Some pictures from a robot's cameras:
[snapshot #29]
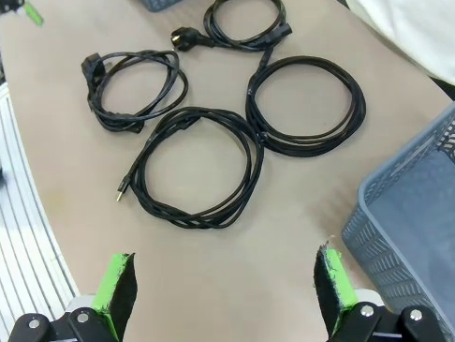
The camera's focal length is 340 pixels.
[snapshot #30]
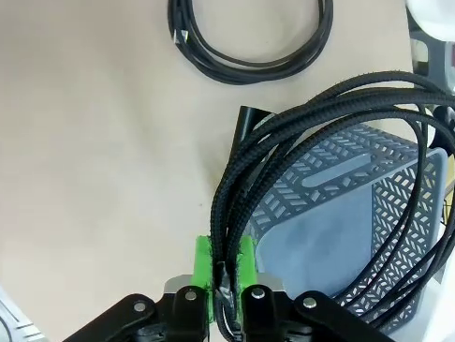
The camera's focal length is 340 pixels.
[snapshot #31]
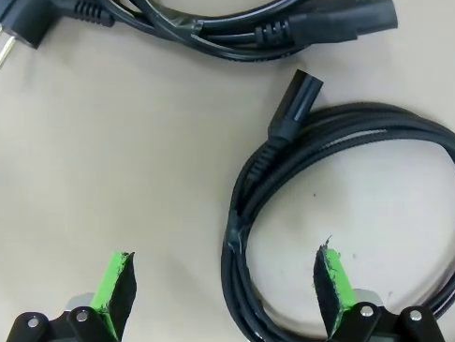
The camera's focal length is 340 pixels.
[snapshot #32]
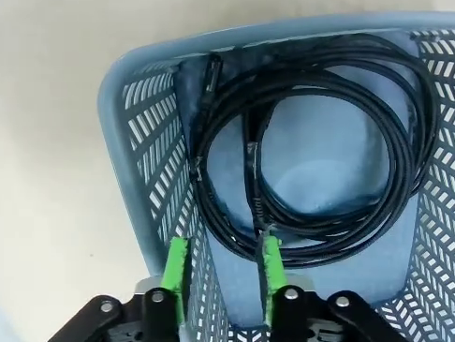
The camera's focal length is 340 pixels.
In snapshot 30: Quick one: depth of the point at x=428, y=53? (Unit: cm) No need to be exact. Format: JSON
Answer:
{"result_cm": 106}
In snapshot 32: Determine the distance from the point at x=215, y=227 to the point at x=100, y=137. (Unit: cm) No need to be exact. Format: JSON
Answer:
{"result_cm": 12}
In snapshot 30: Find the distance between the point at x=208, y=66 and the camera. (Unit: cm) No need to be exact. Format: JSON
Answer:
{"result_cm": 31}
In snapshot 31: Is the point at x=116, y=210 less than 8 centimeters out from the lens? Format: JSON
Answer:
{"result": false}
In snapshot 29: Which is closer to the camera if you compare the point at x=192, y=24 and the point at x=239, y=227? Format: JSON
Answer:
{"result": "point at x=239, y=227"}
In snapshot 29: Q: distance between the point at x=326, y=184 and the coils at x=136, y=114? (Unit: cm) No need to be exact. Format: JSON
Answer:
{"result_cm": 27}
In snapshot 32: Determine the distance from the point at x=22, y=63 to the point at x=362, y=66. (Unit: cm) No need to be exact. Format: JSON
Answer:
{"result_cm": 27}
